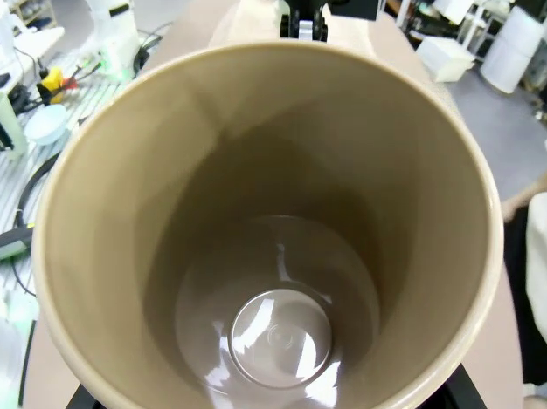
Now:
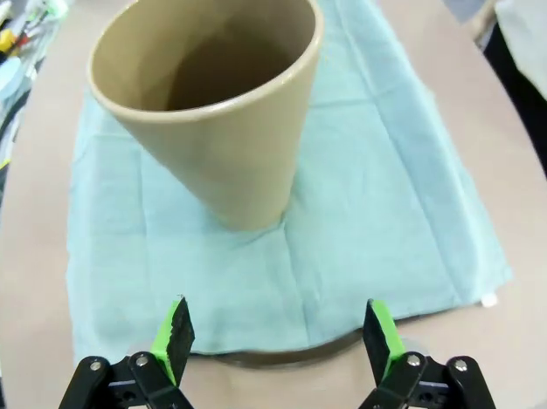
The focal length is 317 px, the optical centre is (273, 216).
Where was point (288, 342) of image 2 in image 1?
out of view
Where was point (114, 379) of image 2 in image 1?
on the gripper
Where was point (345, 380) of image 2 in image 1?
out of view
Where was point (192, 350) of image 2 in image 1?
out of view
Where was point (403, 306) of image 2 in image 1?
out of view
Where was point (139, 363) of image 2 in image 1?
on the gripper
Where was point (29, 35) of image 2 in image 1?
[77, 82]
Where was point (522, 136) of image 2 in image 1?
[512, 326]
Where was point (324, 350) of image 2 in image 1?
out of view
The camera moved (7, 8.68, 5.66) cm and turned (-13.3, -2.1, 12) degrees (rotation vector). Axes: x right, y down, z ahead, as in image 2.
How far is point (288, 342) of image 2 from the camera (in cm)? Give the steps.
Same point in image 1: out of view, so can't triangulate
Depth ≈ 19.9 cm
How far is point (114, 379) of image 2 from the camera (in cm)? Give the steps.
Same point in image 1: it moves with the camera, so can't triangulate
Depth ≈ 8.6 cm
